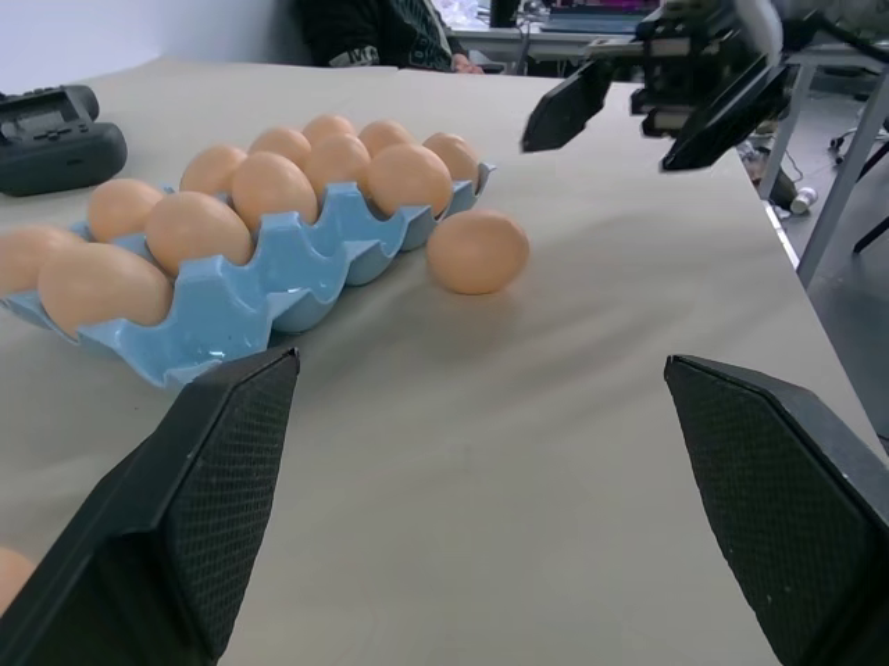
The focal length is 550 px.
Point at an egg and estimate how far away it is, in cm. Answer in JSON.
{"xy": [477, 250], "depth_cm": 26.2}
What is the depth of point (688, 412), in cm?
9.5
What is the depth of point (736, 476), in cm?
7.9
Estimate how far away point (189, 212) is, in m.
0.228
